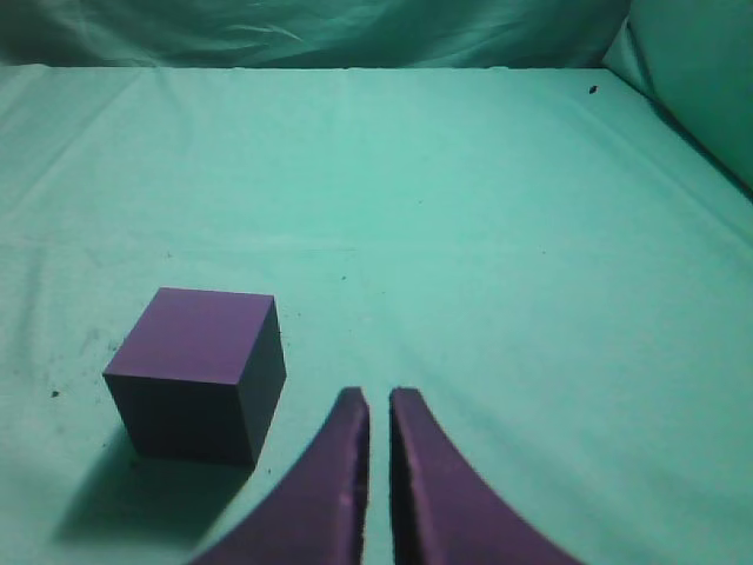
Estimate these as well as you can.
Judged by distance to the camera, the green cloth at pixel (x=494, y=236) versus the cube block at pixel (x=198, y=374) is farther.
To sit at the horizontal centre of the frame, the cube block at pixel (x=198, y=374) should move right.
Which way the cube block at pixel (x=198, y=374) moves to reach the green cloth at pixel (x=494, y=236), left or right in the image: right.
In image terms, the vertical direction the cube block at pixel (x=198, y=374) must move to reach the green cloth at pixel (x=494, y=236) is up.
